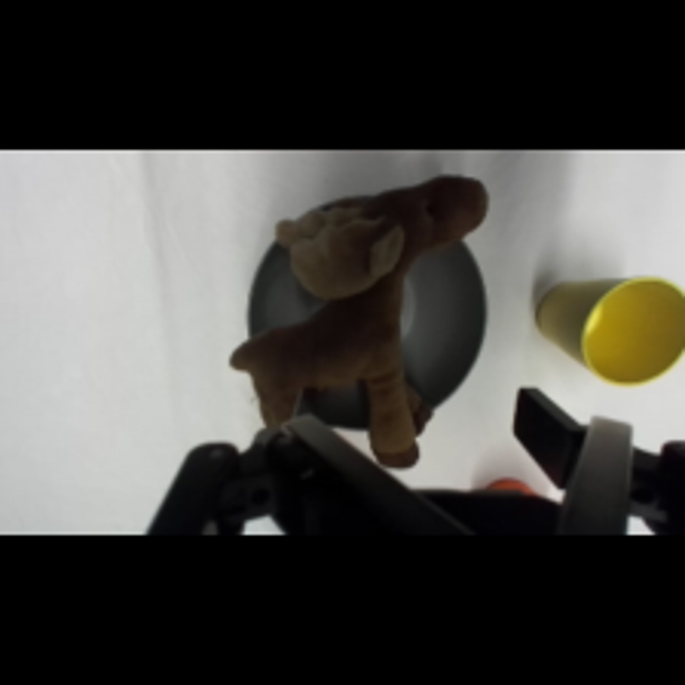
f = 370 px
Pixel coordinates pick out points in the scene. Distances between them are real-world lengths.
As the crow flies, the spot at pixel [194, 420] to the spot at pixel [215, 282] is 131 millimetres.
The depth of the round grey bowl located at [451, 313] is 297 millimetres.
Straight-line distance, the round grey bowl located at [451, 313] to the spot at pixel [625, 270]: 165 millimetres.
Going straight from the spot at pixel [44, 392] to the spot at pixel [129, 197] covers 195 millimetres.
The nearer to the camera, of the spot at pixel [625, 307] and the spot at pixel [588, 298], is the spot at pixel [588, 298].
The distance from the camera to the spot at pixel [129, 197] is 299 millimetres.
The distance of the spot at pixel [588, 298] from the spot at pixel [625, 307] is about 70 millimetres.
